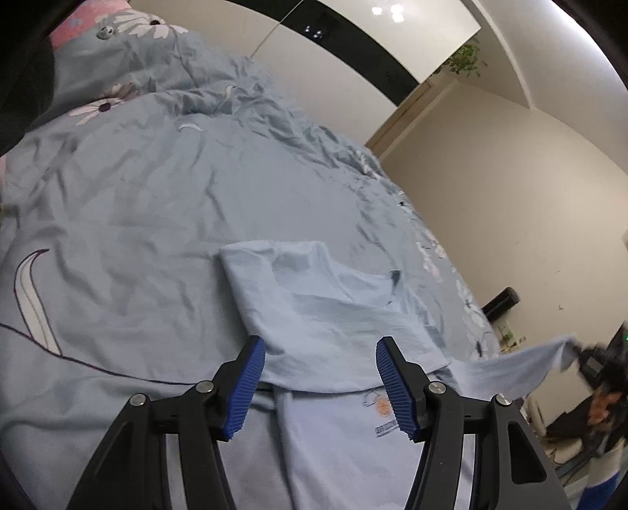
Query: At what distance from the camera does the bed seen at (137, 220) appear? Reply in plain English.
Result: The bed seen at (137, 220) has a depth from the camera of 194 mm.
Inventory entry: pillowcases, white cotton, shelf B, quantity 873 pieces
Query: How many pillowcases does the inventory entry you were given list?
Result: 873 pieces
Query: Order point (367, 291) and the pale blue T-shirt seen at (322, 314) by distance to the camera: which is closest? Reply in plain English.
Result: When point (367, 291) and the pale blue T-shirt seen at (322, 314) are compared by distance to the camera, the closer is the pale blue T-shirt seen at (322, 314).
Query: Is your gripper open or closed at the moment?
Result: Open
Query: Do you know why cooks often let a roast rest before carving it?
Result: Resting lets the juices settle back into the meat so that less runs out when it is cut.
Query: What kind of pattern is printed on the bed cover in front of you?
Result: White daisy-like flowers
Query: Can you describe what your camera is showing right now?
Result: A pale blue garment lies partly folded on a grey-blue flowered bed cover, with my two gripper fingers in front and another gripper holding part of the fabric at the right.
